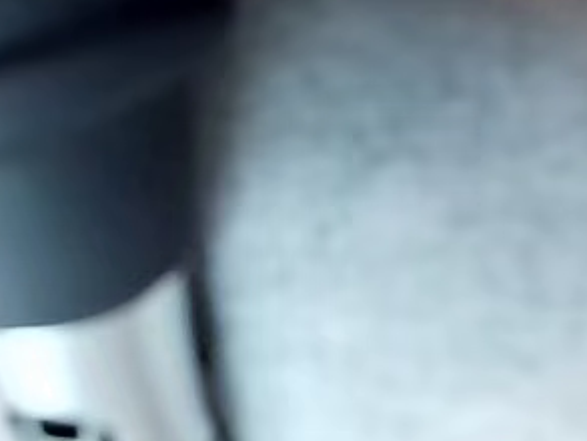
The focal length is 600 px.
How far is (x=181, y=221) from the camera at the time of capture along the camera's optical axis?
0.226ft

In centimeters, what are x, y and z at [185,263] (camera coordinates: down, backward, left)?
(0.5, -7.2, 1.3)

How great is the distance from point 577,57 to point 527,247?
0.081ft

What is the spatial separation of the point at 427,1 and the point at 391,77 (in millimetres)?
12

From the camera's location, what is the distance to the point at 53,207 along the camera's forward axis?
0.186ft

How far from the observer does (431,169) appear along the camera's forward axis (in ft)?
0.262

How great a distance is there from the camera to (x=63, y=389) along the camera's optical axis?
2.57 inches

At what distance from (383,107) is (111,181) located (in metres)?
0.042

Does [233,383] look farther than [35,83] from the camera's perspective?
Yes

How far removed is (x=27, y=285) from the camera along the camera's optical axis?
5.9 centimetres

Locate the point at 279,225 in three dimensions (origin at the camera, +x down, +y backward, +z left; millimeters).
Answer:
(1, -78, 2)

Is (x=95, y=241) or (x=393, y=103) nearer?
(x=95, y=241)

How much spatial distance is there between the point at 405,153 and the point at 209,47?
1.23 inches

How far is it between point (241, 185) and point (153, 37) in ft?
0.099

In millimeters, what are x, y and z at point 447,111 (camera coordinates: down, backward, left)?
(-14, -81, -19)

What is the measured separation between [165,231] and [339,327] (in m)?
0.026

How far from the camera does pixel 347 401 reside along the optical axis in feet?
0.252

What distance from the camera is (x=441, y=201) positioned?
79 millimetres

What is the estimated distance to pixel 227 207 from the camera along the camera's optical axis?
82 mm

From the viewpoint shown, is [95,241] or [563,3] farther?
[563,3]

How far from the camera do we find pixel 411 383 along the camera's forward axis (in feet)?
0.248
